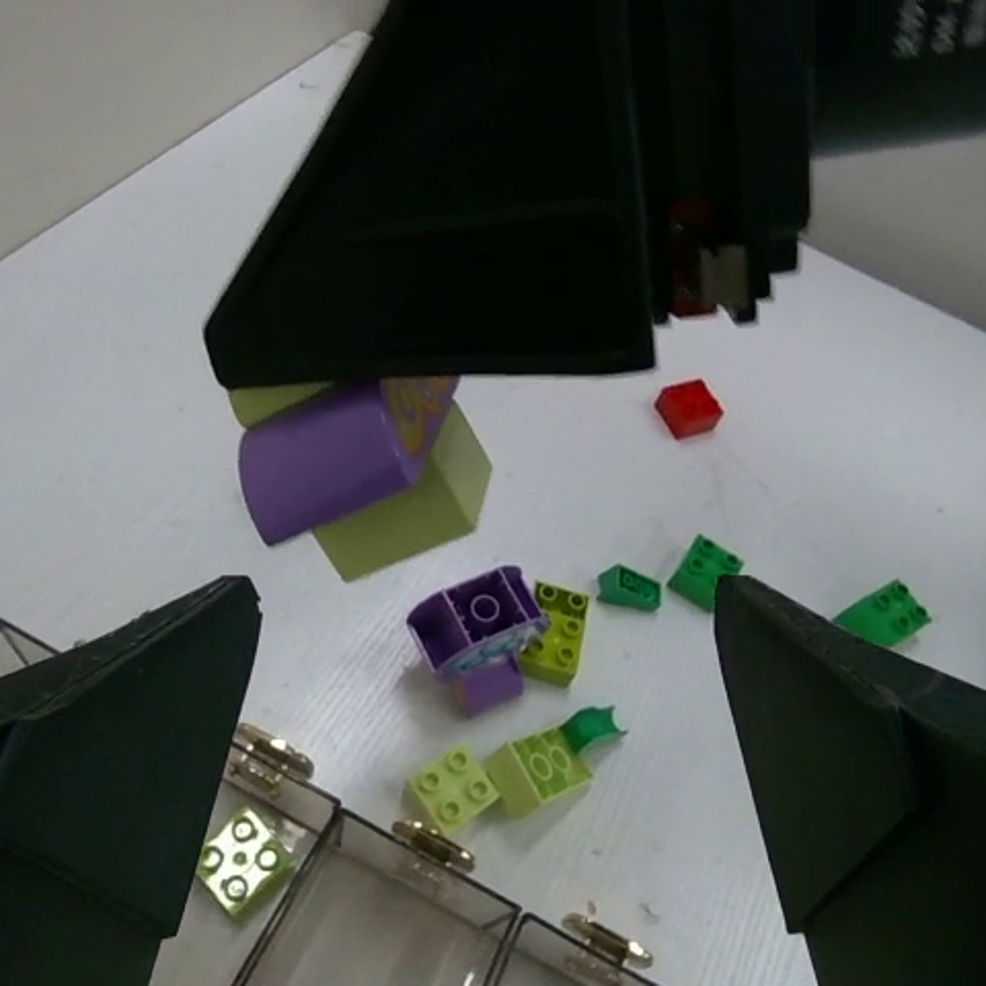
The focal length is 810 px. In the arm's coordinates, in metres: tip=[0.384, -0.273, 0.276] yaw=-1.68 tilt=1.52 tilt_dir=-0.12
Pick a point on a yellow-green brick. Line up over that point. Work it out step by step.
Yellow-green brick: pixel (438, 508)
Going straight down, the gripper lands at: (398, 849)
Gap right in the picture ≈ -0.009 m, after correcting for the viewing angle (in raw pixels, the point is right of the landing spot)
Gap up in the picture ≈ 0.016 m
Picture right, in the arm's axes = (cos(yaw), sin(yaw)) = (cos(-1.68), sin(-1.68)) = (-0.109, -0.994)
Picture up, in the arm's axes = (-sin(yaw), cos(yaw)) = (0.994, -0.109)
Move = gap right · picture right + gap up · picture up = -0.009 · (-0.109, -0.994) + 0.016 · (0.994, -0.109) = (0.017, 0.007) m
Target = tip + move = (0.384, -0.273) + (0.017, 0.007) = (0.401, -0.266) m
Length of the move = √(0.017² + 0.007²) = 0.018 m
Lined up already (within 0.02 m)? 0.018 < 0.02, so yes
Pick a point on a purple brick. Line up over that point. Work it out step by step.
Purple brick: pixel (352, 446)
Going straight down, the gripper lands at: (398, 849)
Gap right in the picture ≈ -0.026 m
Gap up in the picture ≈ 0.013 m
Picture right, in the arm's axes = (cos(yaw), sin(yaw)) = (cos(-1.68), sin(-1.68)) = (-0.109, -0.994)
Picture up, in the arm's axes = (-sin(yaw), cos(yaw)) = (0.994, -0.109)
Move = gap right · picture right + gap up · picture up = -0.026 · (-0.109, -0.994) + 0.013 · (0.994, -0.109) = (0.016, 0.024) m
Target = tip + move = (0.384, -0.273) + (0.016, 0.024) = (0.400, -0.249) m
Length of the move = √(0.016² + 0.024²) = 0.029 m
Lined up already (within 0.02 m)? 0.029 ≥ 0.02, so no
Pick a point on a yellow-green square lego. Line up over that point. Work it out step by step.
Yellow-green square lego: pixel (452, 789)
Going straight down, the gripper lands at: (398, 849)
Gap right in the picture ≈ 0.024 m
Gap up in the picture ≈ 0.034 m
Picture right, in the arm's axes = (cos(yaw), sin(yaw)) = (cos(-1.68), sin(-1.68)) = (-0.109, -0.994)
Picture up, in the arm's axes = (-sin(yaw), cos(yaw)) = (0.994, -0.109)
Move = gap right · picture right + gap up · picture up = 0.024 · (-0.109, -0.994) + 0.034 · (0.994, -0.109) = (0.031, -0.028) m
Target = tip + move = (0.384, -0.273) + (0.031, -0.028) = (0.415, -0.301) m
Length of the move = √(0.031² + (-0.028)²) = 0.042 m
Lined up already (within 0.02 m)? 0.042 ≥ 0.02, so no
